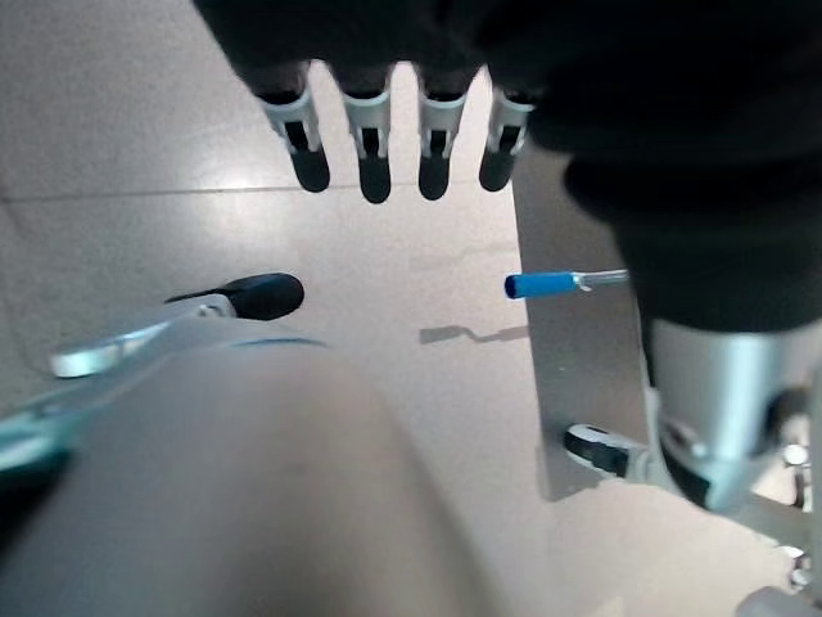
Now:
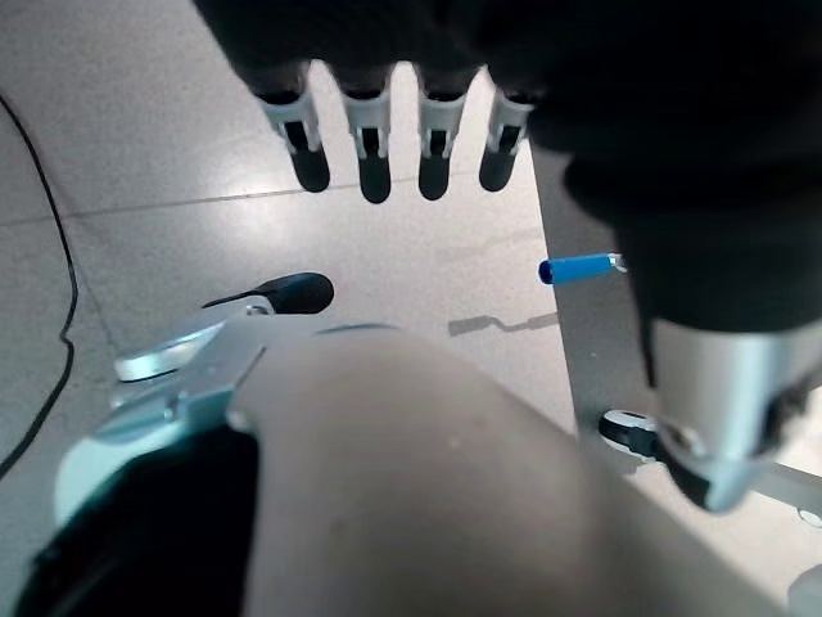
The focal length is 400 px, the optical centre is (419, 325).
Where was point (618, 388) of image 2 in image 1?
[583, 403]
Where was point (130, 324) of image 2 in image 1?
[87, 315]
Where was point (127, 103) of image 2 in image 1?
[99, 88]
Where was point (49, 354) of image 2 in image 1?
out of view
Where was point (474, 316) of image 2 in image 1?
[446, 325]
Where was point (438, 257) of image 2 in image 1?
[413, 265]
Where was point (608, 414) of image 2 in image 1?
[572, 428]
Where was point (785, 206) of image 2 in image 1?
on the gripper
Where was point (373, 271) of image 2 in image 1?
[346, 275]
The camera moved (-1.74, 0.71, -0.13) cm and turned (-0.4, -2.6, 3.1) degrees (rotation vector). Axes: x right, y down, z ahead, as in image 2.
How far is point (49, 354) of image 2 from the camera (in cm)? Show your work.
Same point in image 1: out of view, so can't triangulate
Estimated depth ≈ 52.1 cm
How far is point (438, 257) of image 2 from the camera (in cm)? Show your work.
Same point in image 1: (413, 265)
Lens distortion: small
With the camera's turn undone = (413, 265) rotated by (0.4, 2.6, -3.1) degrees = (428, 262)
Parallax in x = 428 - 438 = -10 px
Pixels from centre = 428 - 419 = 9 px
Depth = (focal length * move right - pixels from centre * move ahead) / parallax = (400 * (-1.74) - 9 * (-0.13)) / (-10) = (-696 - (-1.17)) / (-10) = -694.83 / (-10) = 69.5 cm
